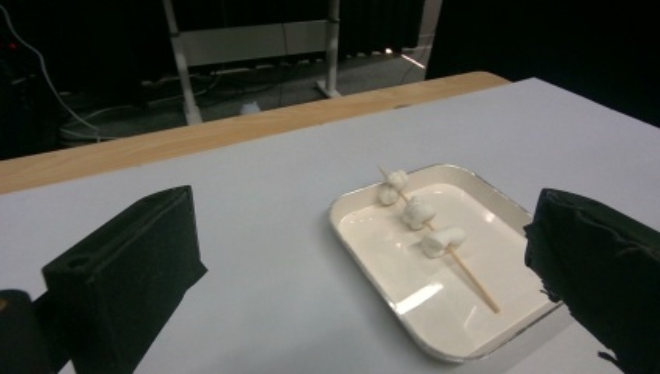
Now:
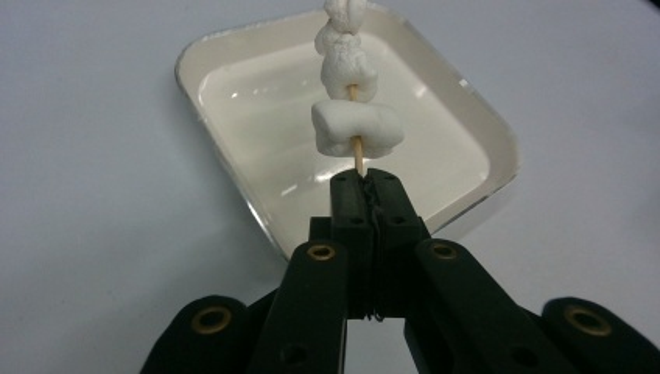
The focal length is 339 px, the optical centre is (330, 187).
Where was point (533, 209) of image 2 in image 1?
hidden
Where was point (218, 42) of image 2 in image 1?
[350, 198]
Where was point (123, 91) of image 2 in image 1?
[291, 231]
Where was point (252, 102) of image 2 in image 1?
[375, 235]
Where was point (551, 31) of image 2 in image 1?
[594, 168]
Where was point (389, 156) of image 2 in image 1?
[481, 270]
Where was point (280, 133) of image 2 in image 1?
[398, 256]
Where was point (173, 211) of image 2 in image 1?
[334, 311]
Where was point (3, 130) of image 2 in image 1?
[228, 259]
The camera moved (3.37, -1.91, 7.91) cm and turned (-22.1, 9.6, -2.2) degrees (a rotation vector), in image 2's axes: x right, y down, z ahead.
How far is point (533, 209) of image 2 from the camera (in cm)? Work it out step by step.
Match in image 1: hidden, so can't triangulate
Estimated depth ≈ 19.4 cm
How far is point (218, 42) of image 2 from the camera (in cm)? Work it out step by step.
Match in image 1: (350, 198)
Lens distortion: small
Without the rotation = (350, 198) rotated by (22.1, -9.6, 2.2) degrees = (294, 61)
Disparity in x = 294 − 218 = 76 px
Pixels from centre = 294 − 330 = -36 px
Depth = (focal length × move right − pixels from centre × move ahead) ÷ disparity = (339 × 3.37 − (-36) × 7.91) ÷ 76 = (1142.43 − (-284.76)) ÷ 76 = 1427.19 ÷ 76 = 18.8 cm
